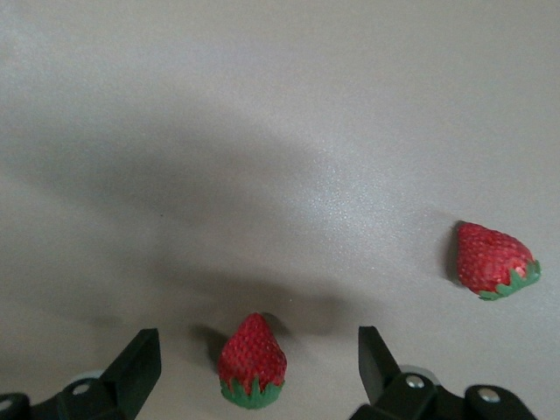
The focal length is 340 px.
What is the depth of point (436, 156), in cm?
16.3
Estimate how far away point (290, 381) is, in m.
0.169
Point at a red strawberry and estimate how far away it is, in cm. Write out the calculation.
Location: (496, 266)
Opposite edges: (497, 299), (499, 232)
Size in the image = √((499 - 497)² + (299 - 232)²) = 67 px
Real size ≈ 2.9 cm
Distance = focal length × real size / size in the image = 340 × 2.9 / 67 = 14.7 cm
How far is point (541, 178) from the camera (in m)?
0.167
